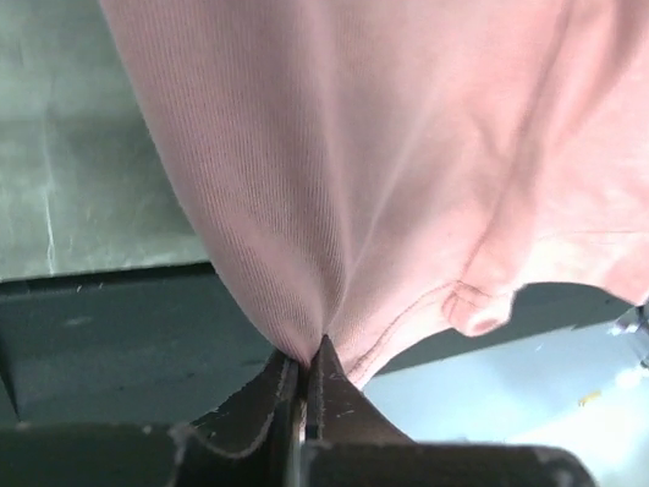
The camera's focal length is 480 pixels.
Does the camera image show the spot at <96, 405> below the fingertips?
yes
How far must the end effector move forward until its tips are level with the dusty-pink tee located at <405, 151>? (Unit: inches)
1.9
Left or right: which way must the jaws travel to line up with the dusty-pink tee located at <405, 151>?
right
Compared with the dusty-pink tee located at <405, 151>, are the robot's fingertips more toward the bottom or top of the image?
bottom
